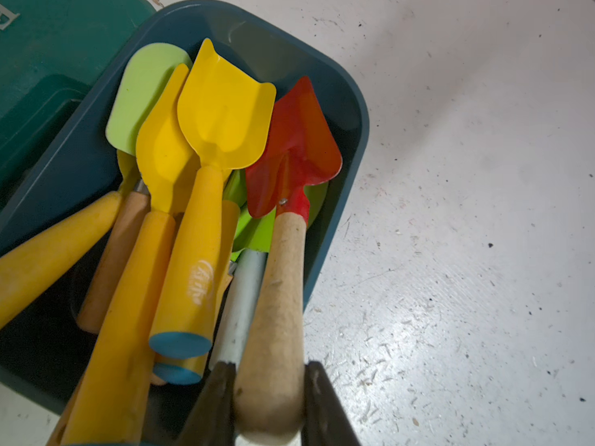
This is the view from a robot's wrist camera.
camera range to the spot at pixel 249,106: 193 millimeters
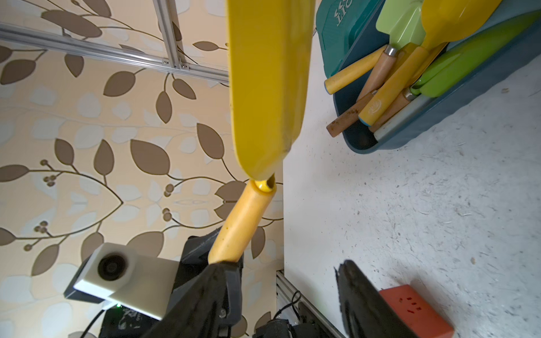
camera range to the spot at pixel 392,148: 274 millimeters
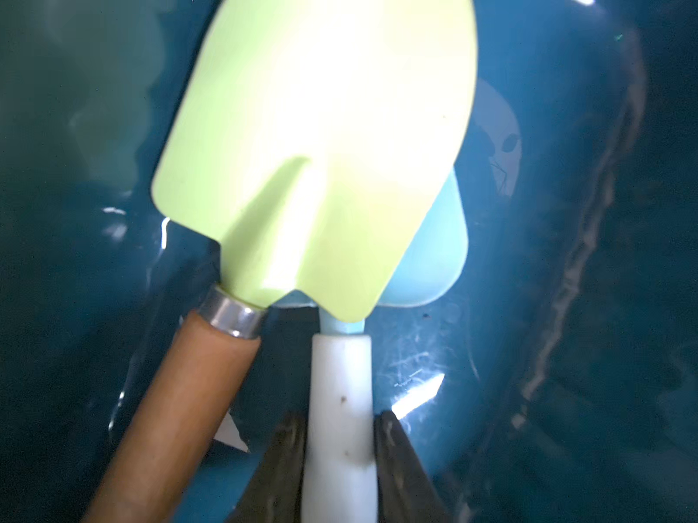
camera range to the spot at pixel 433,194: 75 millimeters
